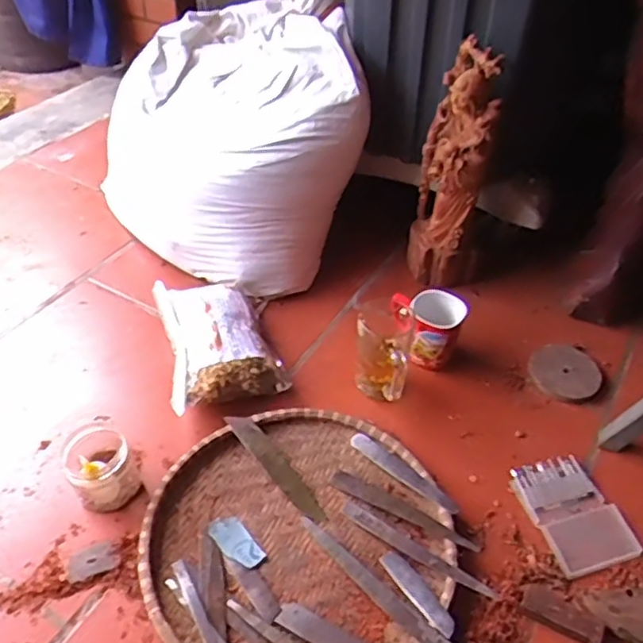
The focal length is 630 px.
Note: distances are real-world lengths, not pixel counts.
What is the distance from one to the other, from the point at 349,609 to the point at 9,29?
193.9 centimetres

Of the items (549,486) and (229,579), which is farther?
(549,486)

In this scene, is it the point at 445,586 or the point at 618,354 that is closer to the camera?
the point at 445,586

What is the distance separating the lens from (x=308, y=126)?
938mm

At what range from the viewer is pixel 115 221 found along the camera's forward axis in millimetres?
1138

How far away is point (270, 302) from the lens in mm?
1000

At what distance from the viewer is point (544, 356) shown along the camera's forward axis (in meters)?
0.906

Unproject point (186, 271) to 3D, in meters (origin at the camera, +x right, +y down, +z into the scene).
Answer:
(-0.224, -0.082, 1.034)

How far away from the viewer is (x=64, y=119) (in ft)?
4.797

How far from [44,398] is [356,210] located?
1.822ft

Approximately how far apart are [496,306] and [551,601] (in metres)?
0.456

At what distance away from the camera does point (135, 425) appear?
82.8 centimetres

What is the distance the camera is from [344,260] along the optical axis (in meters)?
1.042

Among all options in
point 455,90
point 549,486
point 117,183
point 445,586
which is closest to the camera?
point 445,586

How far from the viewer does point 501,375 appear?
2.970ft

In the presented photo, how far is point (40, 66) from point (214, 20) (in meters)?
1.004

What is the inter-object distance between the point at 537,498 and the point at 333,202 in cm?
54.1

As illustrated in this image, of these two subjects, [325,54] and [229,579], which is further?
[325,54]

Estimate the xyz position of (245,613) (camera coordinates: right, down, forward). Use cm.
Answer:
(-7.8, 30.1, 64.6)

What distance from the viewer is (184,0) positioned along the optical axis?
1.474 meters

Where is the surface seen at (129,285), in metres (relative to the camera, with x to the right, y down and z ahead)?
(-0.317, -0.060, 1.035)

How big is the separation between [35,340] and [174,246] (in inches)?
9.98

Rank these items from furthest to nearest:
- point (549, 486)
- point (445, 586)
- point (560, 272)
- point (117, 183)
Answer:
point (117, 183), point (560, 272), point (549, 486), point (445, 586)
